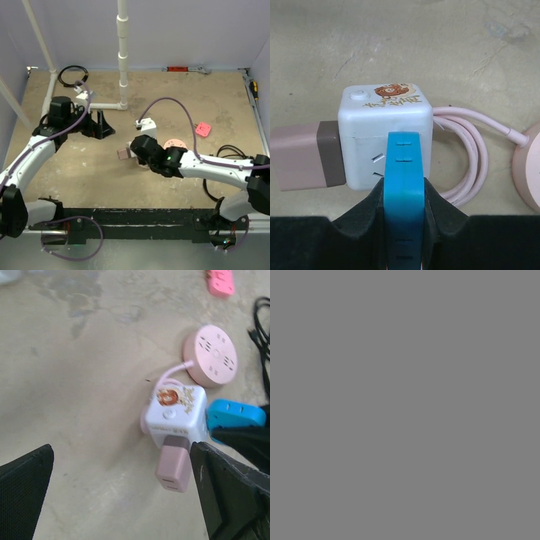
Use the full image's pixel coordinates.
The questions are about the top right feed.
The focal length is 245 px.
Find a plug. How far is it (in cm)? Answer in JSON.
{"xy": [300, 154], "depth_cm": 14.7}
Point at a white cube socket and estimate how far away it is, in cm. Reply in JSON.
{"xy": [378, 118], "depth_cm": 13.7}
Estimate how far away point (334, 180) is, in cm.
15.6
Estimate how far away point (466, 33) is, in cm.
25.6
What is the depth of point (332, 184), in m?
0.158
